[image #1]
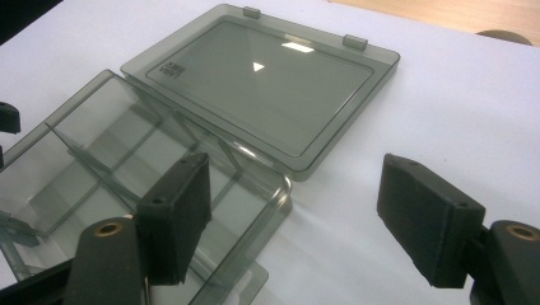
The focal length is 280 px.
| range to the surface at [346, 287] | 0.154 m. |
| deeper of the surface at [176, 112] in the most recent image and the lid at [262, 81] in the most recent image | The lid at [262, 81] in the most recent image. |
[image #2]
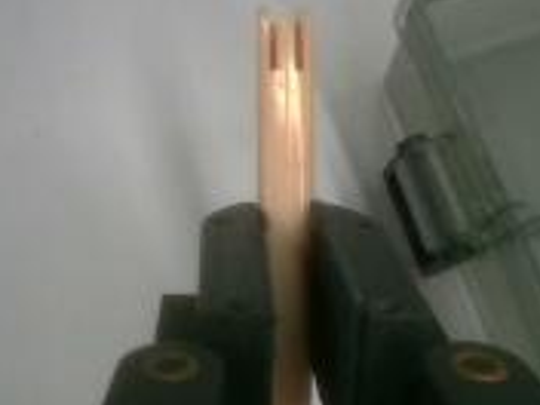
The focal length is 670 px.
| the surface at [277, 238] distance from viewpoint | 0.093 m. |
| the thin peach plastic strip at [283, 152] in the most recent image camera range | 0.092 m. |
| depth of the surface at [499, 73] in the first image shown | 0.197 m. |
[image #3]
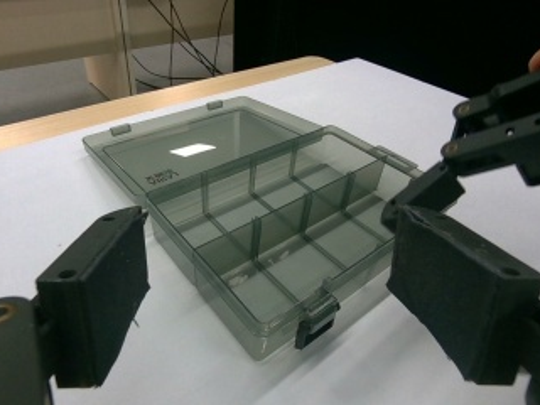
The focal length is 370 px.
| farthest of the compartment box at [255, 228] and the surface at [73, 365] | The compartment box at [255, 228]. |
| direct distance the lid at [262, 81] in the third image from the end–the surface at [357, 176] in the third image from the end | 0.118 m. |
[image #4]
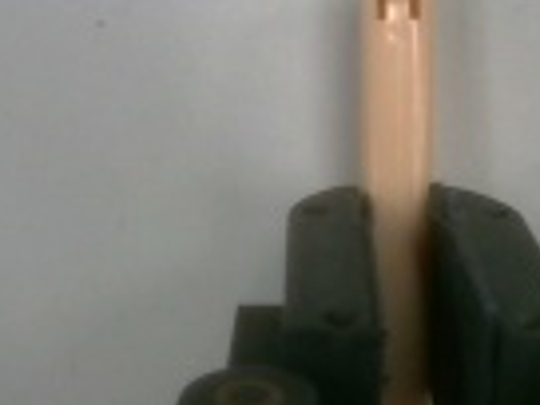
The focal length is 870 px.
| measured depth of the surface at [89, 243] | 0.124 m. |
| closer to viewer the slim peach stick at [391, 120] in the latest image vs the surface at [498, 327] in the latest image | The surface at [498, 327] in the latest image. |
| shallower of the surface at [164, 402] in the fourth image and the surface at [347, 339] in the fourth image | The surface at [347, 339] in the fourth image. |
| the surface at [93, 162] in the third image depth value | 0.337 m. |
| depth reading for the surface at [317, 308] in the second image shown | 0.090 m. |
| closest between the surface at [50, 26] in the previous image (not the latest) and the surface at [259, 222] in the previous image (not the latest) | The surface at [259, 222] in the previous image (not the latest). |
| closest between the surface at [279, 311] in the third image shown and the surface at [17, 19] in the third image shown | The surface at [279, 311] in the third image shown. |
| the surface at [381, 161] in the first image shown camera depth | 0.185 m. |
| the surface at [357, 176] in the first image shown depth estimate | 0.184 m. |
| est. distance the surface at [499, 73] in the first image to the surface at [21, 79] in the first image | 0.483 m. |
